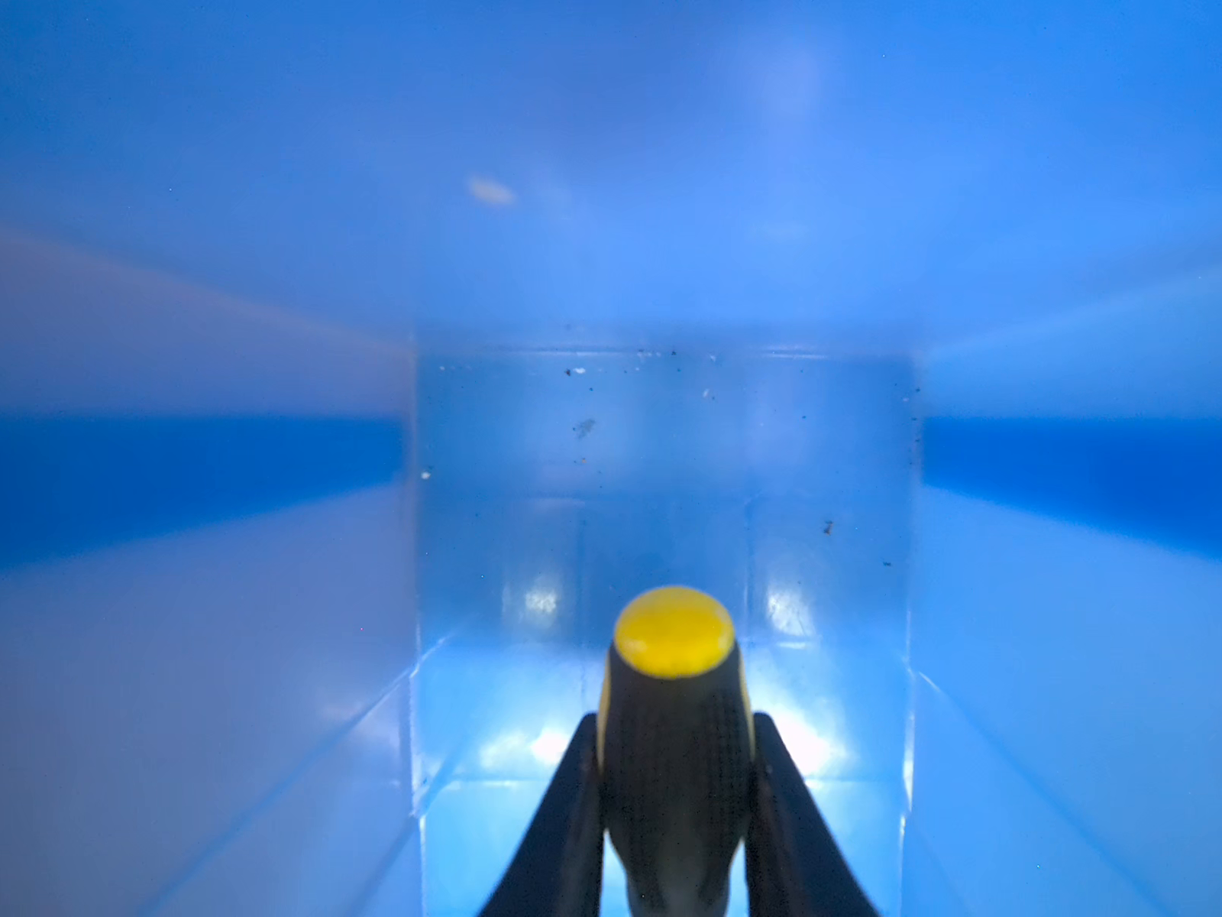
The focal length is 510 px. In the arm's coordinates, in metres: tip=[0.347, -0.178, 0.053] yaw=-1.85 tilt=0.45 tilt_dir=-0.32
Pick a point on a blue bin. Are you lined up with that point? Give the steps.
Blue bin: at (428, 412)
Going straight down, the gripper lands at: (678, 747)
Offset right in the image ≈ -0.061 m
Offset up in the image ≈ 0.060 m
Image right, in the arm's axes = (cos(yaw), sin(yaw)) = (cos(-1.85), sin(-1.85)) = (-0.276, -0.961)
Image up, in the arm's axes = (-sin(yaw), cos(yaw)) = (0.961, -0.276)
Move = offset right × image right + offset up × image up = -0.061 × (-0.276, -0.961) + 0.060 × (0.961, -0.276) = (0.074, 0.042) m
Target = tip + move = (0.347, -0.178) + (0.074, 0.042) = (0.421, -0.136) m
Length of the move = √(0.074² + 0.042²) = 0.085 m
Lined up (within 0.02 m)? 0.085 ≥ 0.02, so no
